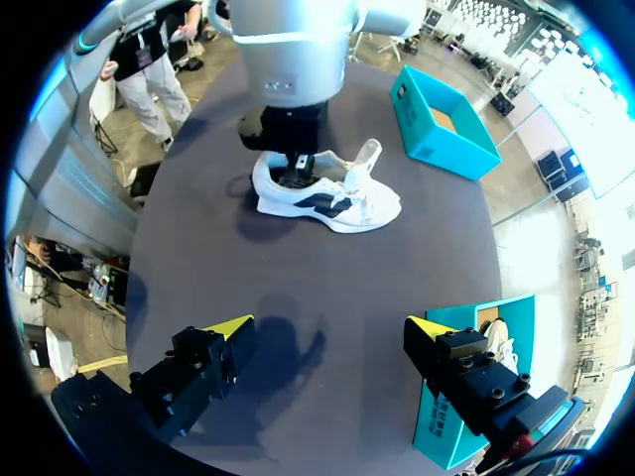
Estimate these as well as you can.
| true distance the point at (382, 311) to the point at (244, 371) | 282 mm |
| distance from the point at (255, 79) to the point at (216, 136) | 379 mm |
| the point at (285, 88) depth | 136 mm |
| proximity winner the point at (216, 136) vs the point at (489, 277) | The point at (216, 136) |
| farther target (the point at (255, 79), the point at (322, 221)) | The point at (322, 221) |
